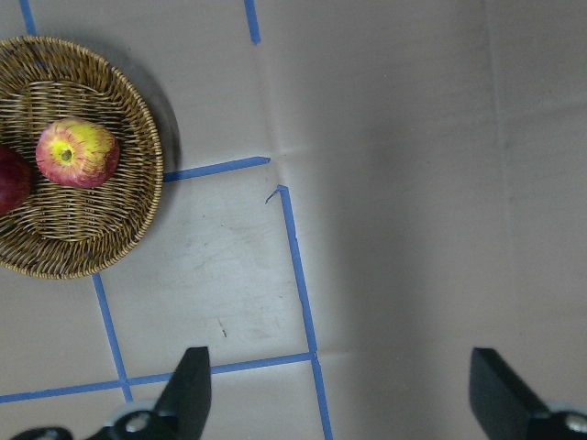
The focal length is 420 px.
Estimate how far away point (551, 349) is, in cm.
49.2
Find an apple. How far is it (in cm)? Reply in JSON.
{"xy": [79, 153], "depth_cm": 41.3}
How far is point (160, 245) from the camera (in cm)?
49.3
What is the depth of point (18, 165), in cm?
44.7
